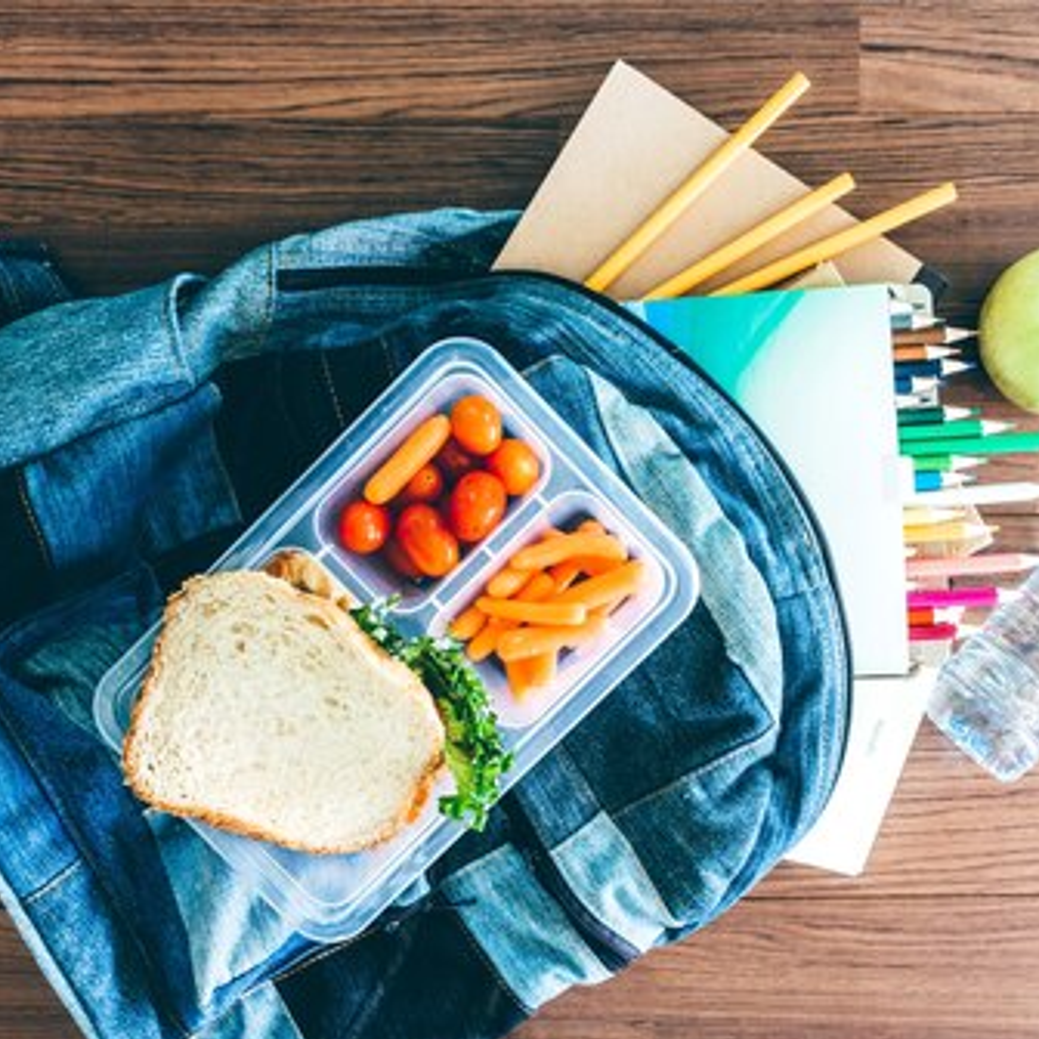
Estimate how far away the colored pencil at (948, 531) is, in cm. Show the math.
Opposite edges: (903, 535), (993, 528)
True span across the line of sight ~ 4.3 cm
Apparent span = sqrt((993 - 903)**2 + (535 - 528)**2) = 90 px
Focal length ~ 1570 px
Distance from the camera = focal length * true span / apparent span = 1570 * 4.3 / 90 = 75.0 cm
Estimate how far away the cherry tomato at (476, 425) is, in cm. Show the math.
Opposite edges: (476, 393), (476, 457)
True span across the line of sight ~ 2.6 cm
Apparent span = 457 - 393 = 64 px
Distance from the camera = focal length * true span / apparent span = 1570 * 2.6 / 64 = 63.8 cm
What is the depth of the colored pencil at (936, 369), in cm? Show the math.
Opposite edges: (893, 369), (978, 369)
True span across the line of sight ~ 4.0 cm
Apparent span = 978 - 893 = 85 px
Distance from the camera = focal length * true span / apparent span = 1570 * 4.0 / 85 = 73.9 cm
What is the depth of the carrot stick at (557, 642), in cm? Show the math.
Opposite edges: (495, 648), (605, 626)
True span across the line of sight ~ 4.5 cm
Apparent span = sqrt((605 - 495)**2 + (648 - 626)**2) = 112 px
Distance from the camera = focal length * true span / apparent span = 1570 * 4.5 / 112 = 63.1 cm
